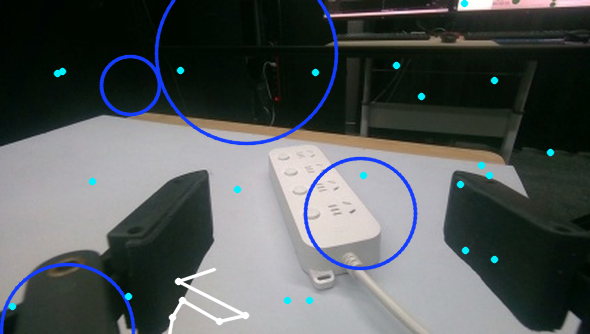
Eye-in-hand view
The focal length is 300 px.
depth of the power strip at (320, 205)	28.6 centimeters
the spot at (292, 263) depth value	25.9 centimeters
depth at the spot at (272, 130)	61.6 centimeters
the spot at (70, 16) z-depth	116.0 centimeters
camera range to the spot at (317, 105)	234.9 centimeters
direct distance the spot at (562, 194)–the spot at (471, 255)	214.4 centimeters
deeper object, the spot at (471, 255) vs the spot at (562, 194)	the spot at (562, 194)
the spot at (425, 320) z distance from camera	20.7 centimeters
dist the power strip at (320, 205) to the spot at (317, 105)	213.2 centimeters
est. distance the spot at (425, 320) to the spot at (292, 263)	10.8 centimeters
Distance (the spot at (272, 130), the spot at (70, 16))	110.9 centimeters
